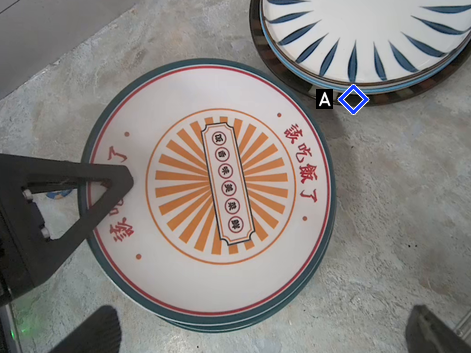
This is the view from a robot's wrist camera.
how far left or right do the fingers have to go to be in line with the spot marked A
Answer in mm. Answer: right: 85 mm
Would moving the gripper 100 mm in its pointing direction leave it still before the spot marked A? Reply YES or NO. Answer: YES
